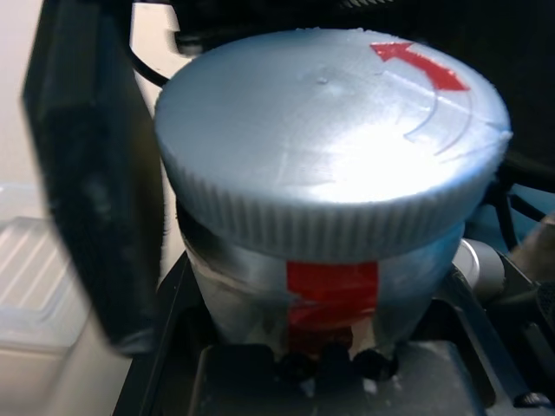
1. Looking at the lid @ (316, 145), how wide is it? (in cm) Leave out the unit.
5.9
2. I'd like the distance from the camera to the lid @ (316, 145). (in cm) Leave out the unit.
5.8
